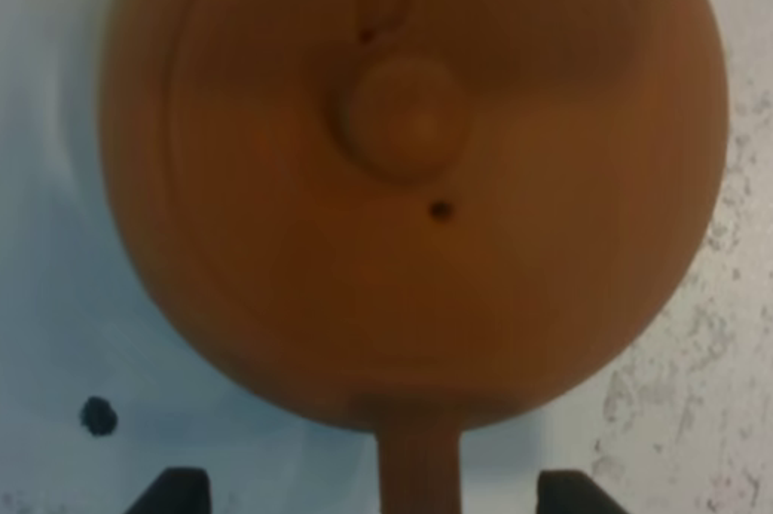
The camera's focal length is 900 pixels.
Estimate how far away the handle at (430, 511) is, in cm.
12.2
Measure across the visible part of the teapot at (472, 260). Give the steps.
Real size ≈ 7.3 cm
Edges: (133, 260), (689, 260)
Apparent size = 689 - 133 = 556 px
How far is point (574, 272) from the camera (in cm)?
11.0
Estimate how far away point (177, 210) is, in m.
0.112
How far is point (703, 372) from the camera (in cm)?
17.7
